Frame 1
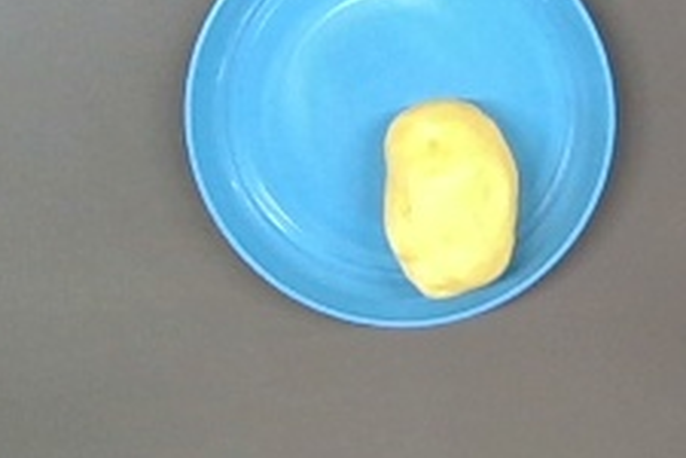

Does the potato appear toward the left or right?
right
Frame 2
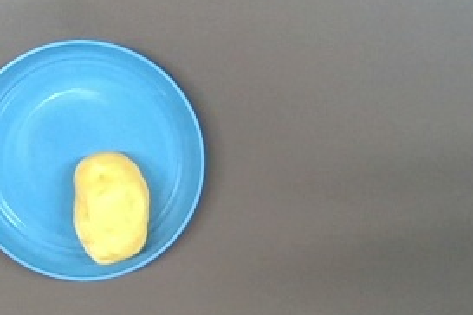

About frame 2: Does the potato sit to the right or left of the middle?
left
